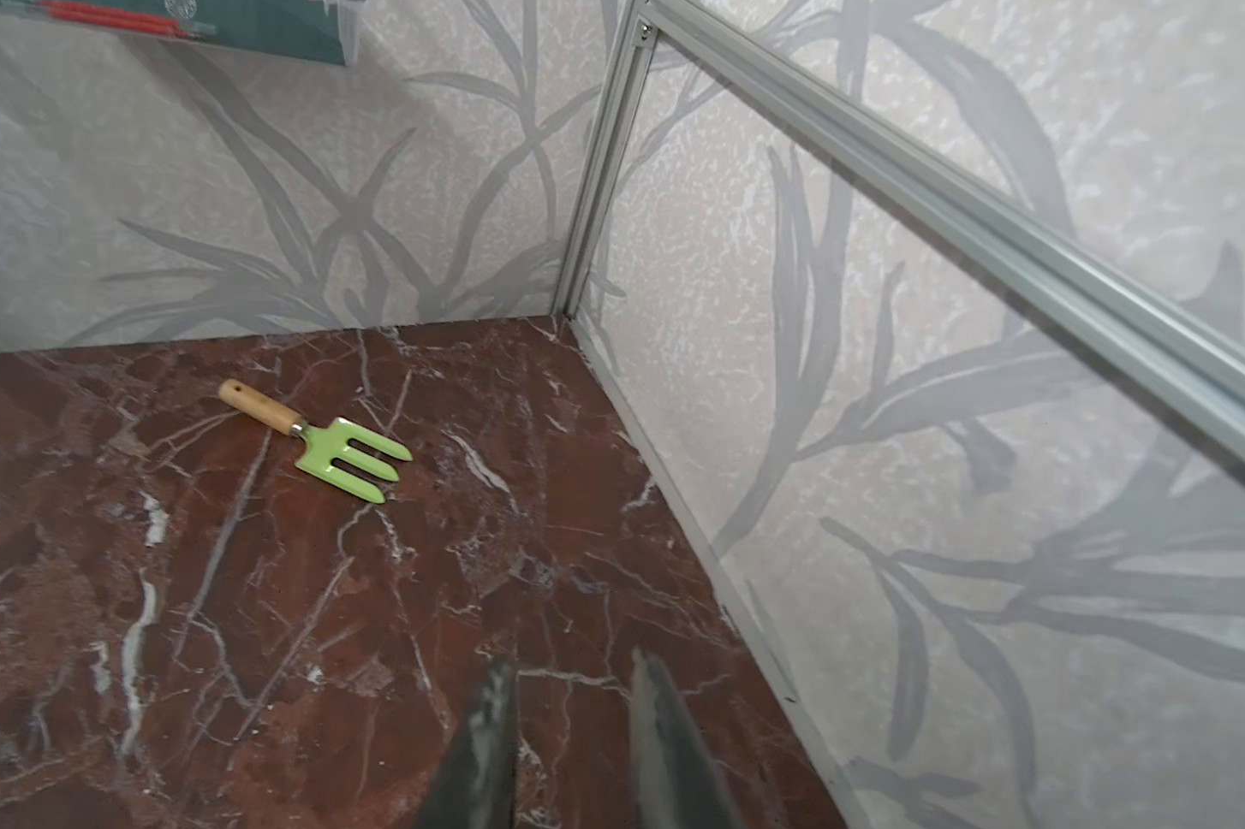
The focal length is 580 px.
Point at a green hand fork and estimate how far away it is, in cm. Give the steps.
Location: (330, 441)
Edge pixels: (218, 394), (397, 479)
Size in pixels = sqrt((397 - 218)**2 + (479 - 394)**2) = 198 px
True size ~ 18.9 cm
Distance from the camera = focal length * true size / size in pixels = 580 * 18.9 / 198 = 55.4 cm
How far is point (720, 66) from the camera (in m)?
0.51
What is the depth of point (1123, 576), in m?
0.32
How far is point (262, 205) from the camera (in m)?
0.62
